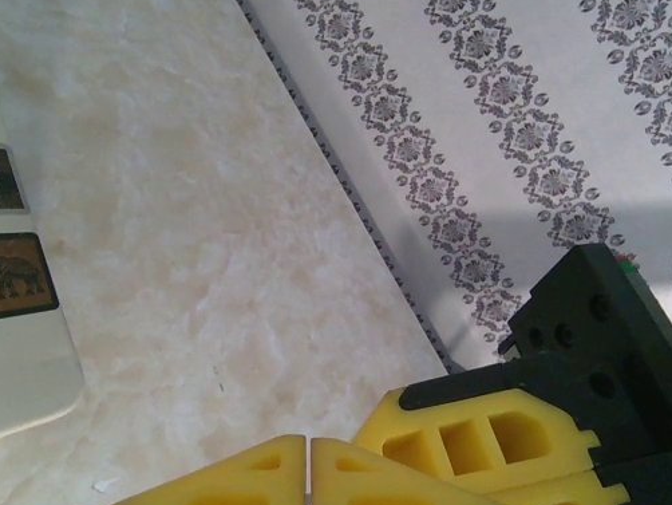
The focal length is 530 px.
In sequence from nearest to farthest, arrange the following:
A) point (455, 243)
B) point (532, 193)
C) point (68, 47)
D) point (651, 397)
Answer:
point (651, 397)
point (68, 47)
point (532, 193)
point (455, 243)

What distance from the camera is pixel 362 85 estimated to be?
0.69 meters

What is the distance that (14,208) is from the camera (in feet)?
0.78

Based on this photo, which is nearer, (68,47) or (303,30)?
(68,47)

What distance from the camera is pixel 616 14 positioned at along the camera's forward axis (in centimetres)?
54.7

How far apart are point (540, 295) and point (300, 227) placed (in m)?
0.42

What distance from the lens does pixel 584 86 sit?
0.58m

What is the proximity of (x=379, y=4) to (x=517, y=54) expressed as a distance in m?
0.17

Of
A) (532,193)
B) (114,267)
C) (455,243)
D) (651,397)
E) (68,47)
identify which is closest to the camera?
(651,397)

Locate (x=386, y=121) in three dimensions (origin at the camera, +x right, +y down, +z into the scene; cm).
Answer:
(6.3, -16.8, 68.7)

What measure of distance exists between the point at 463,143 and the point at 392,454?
0.58 meters

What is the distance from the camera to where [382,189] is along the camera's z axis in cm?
71.6

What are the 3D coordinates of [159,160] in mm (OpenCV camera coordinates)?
(-150, -79, 443)

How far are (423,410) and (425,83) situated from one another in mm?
592

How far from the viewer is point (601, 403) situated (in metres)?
0.12

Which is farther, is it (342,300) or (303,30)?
(303,30)

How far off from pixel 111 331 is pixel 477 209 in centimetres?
47.2

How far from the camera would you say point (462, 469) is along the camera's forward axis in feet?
0.38

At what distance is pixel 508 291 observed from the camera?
681 millimetres

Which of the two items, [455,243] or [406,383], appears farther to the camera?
[455,243]

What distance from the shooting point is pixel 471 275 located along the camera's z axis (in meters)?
0.69

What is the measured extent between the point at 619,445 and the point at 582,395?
0.01 meters

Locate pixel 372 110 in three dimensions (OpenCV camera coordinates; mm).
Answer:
(47, -182, 690)
